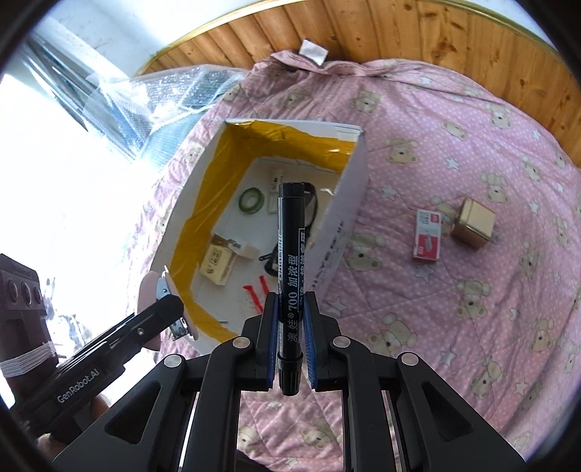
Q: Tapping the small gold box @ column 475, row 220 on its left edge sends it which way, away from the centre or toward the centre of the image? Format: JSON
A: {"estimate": "away from the centre"}
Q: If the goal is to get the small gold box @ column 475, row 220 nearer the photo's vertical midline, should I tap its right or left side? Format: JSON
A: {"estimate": "right"}
